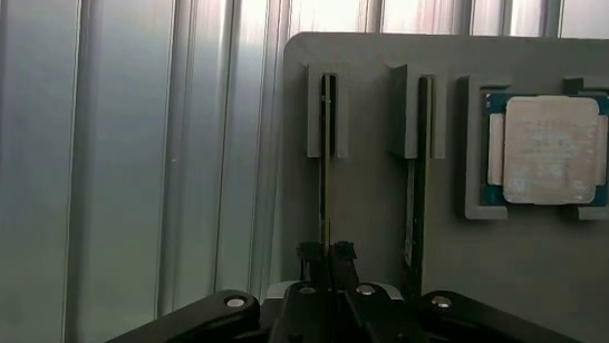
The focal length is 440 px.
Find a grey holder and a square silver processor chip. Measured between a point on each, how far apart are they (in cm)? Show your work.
Grey holder: at (503, 65), depth ≈ 18.5 cm
Square silver processor chip: at (547, 149), depth ≈ 17.4 cm
Offset in the image plane ≈ 3.7 cm
Depth offset = 18.5 - 17.4 = 1.1 cm
Straight-line distance = √(offset in the image plane² + depth offset²) = √(3.7² + 1.1²) = 3.9 cm
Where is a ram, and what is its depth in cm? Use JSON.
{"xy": [327, 137], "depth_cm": 16.3}
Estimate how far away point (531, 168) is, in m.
0.17
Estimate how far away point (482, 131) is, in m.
0.18
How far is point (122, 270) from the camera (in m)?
0.19
